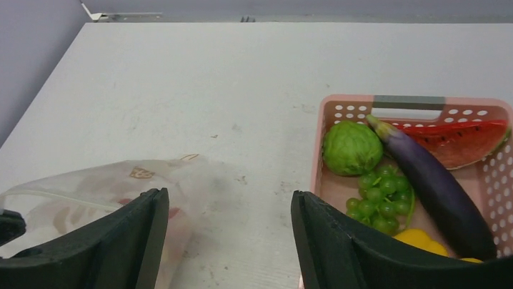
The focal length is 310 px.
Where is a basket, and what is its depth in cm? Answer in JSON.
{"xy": [494, 179], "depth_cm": 35.2}
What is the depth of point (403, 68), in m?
0.498
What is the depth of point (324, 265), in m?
0.099
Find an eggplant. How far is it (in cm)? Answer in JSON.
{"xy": [446, 202], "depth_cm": 33.6}
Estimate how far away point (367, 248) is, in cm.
7.7
